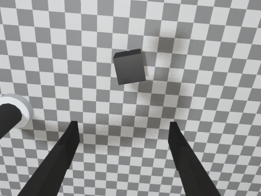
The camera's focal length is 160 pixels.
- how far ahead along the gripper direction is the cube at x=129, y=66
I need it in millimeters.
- Still 182 mm.
